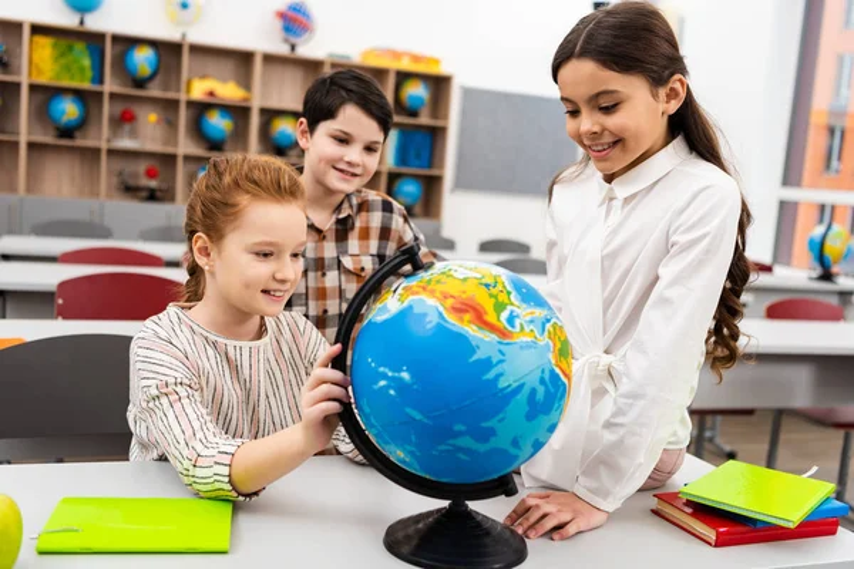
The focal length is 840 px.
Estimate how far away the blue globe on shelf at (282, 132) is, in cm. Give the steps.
Opposite edges: (283, 114), (283, 154)
Physical span ~ 31.2 cm
Apparent span = 154 - 114 = 40 px
Distance from the camera = focal length * physical span / apparent span = 840 * 31.2 / 40 = 655.2 cm
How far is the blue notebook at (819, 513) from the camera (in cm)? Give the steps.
Opposite edges: (723, 516), (846, 503)
Physical span ~ 18.1 cm
Apparent span = sqrt((846 - 723)**2 + (516 - 503)**2) = 124 px
Distance from the camera = focal length * physical span / apparent span = 840 * 18.1 / 124 = 122.6 cm
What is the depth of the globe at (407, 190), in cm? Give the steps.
Opposite edges: (391, 192), (423, 192)
Physical span ~ 26.3 cm
Apparent span = 423 - 391 = 32 px
Distance from the camera = focal length * physical span / apparent span = 840 * 26.3 / 32 = 690.4 cm
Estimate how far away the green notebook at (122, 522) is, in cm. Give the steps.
Opposite edges: (43, 526), (232, 525)
Physical span ~ 23.2 cm
Apparent span = sqrt((232 - 43)**2 + (526 - 525)**2) = 189 px
Distance from the camera = focal length * physical span / apparent span = 840 * 23.2 / 189 = 103.1 cm
